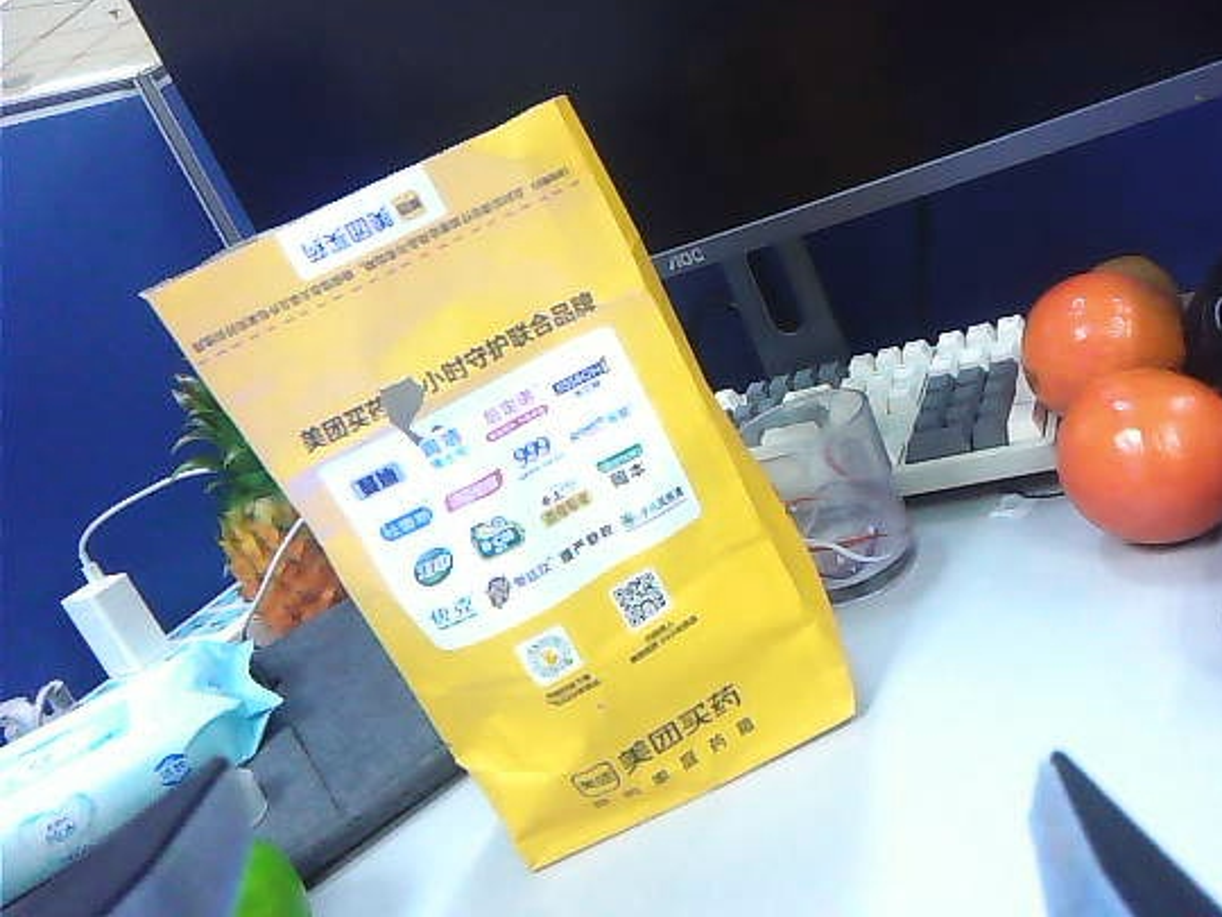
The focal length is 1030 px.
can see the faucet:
no
